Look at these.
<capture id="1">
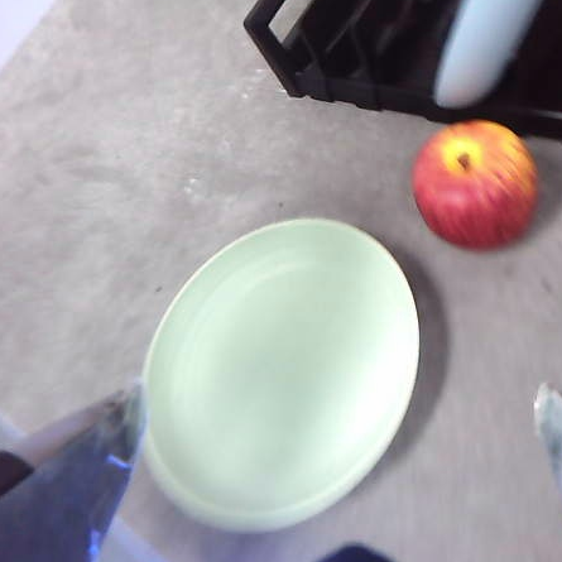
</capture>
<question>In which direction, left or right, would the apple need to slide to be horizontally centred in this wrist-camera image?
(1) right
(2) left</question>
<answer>(2)</answer>
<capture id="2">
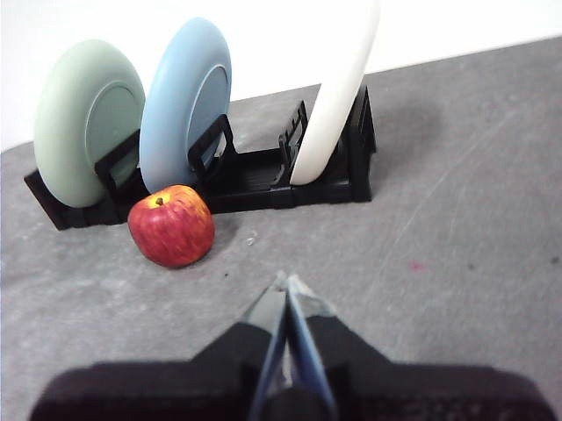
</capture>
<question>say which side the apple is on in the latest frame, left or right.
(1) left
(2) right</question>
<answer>(1)</answer>
